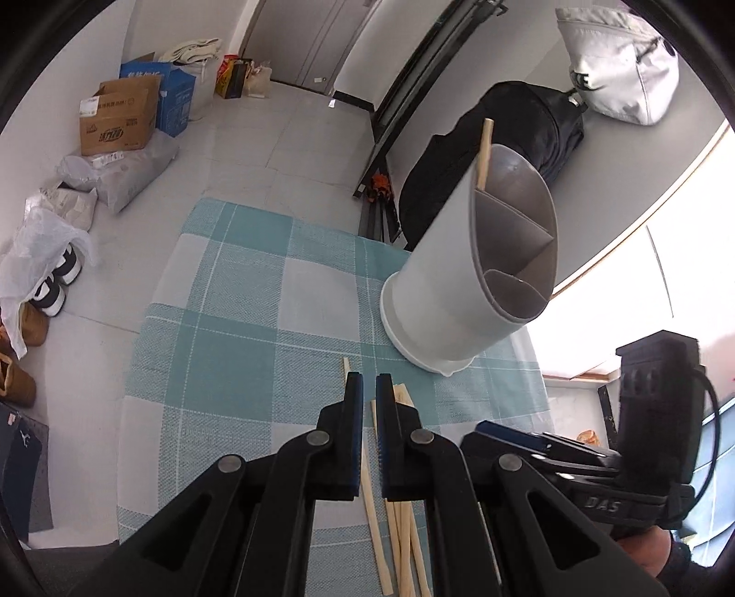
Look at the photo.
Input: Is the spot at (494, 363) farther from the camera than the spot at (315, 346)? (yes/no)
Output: yes
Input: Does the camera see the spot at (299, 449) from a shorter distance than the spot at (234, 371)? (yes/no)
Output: yes
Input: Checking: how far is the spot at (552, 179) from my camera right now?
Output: I'd estimate 38.3 cm.
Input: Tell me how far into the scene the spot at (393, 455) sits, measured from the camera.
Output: That's 7.3 cm.
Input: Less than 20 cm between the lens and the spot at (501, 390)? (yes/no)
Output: no
